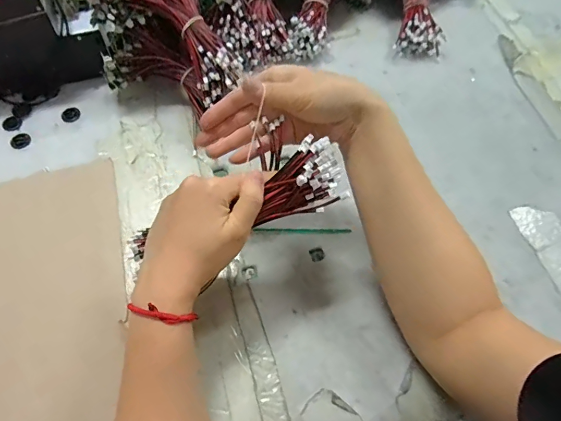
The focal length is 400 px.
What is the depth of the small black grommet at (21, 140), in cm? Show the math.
Edges: (10, 141), (31, 141)
Physical size ≈ 2.8 cm
Apparent size = 31 - 10 = 21 px
Depth = focal length · physical size / apparent size = 400 · 2.8 / 21 = 53.3 cm
